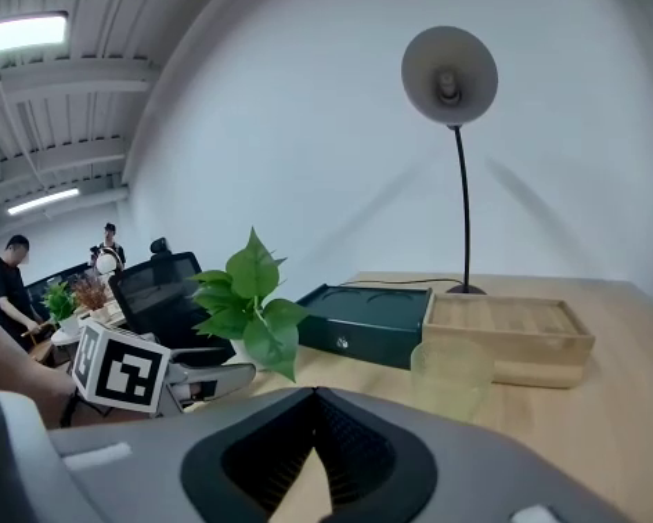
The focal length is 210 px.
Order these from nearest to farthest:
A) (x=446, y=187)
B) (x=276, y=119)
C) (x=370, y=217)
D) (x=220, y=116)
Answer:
(x=446, y=187), (x=370, y=217), (x=276, y=119), (x=220, y=116)

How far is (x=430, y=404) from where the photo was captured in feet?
0.538

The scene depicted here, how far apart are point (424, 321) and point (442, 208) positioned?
509 millimetres

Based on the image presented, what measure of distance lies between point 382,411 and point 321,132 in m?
0.918

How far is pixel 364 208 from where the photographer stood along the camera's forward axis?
77.7 centimetres

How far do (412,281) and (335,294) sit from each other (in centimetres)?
32.3

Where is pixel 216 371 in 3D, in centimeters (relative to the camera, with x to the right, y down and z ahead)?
(-12.4, 12.1, 19.6)

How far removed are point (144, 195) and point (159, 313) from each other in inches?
97.77

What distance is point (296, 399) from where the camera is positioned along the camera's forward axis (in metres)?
0.083

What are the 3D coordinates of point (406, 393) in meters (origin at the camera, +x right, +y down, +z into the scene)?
(0.107, 0.170, 0.233)

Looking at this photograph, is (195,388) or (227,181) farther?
(227,181)

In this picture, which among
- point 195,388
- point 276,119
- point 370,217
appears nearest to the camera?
point 195,388

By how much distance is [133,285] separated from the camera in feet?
2.482

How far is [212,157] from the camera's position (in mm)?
1203

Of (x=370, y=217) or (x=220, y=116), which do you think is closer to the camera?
(x=370, y=217)

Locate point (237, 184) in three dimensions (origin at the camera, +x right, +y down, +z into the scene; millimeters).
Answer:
(-507, -453, 1131)

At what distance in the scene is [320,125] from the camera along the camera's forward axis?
0.777 metres

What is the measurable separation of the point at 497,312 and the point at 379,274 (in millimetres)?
526

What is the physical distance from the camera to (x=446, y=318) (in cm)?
26.2

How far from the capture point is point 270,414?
6.4 centimetres

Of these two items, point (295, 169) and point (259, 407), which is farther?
point (295, 169)

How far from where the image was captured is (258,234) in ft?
3.745

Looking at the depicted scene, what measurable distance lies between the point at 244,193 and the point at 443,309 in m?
1.142
